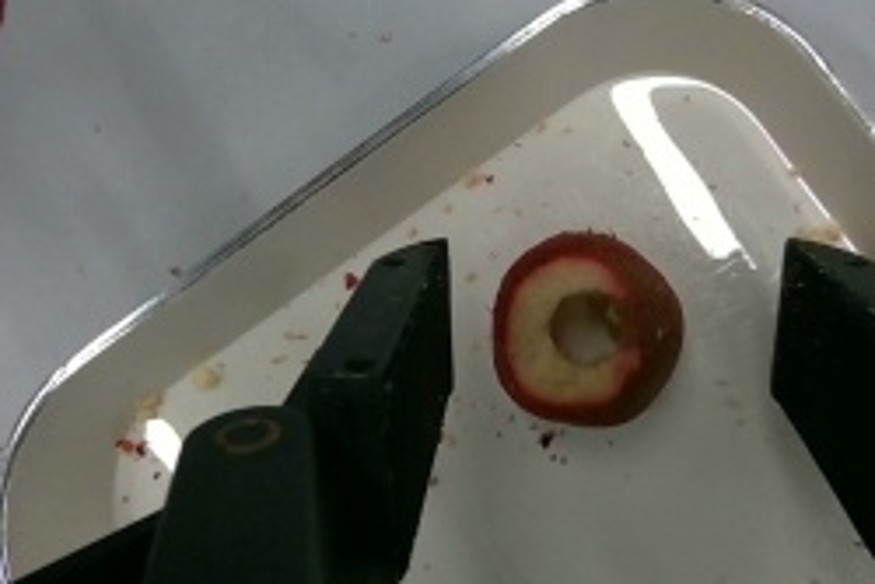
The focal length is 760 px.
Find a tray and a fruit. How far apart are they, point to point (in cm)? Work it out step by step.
Tray: at (645, 540), depth ≈ 12.2 cm
Fruit: at (589, 312), depth ≈ 11.0 cm
Difference across the image ≈ 3.9 cm
Depth difference = 12.2 - 11.0 = 1.2 cm
Straight-line distance = √(difference across the image² + depth difference²) = √(3.9² + 1.2²) = 4.1 cm
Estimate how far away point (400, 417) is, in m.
0.07
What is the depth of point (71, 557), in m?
0.06
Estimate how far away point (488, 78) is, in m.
0.12
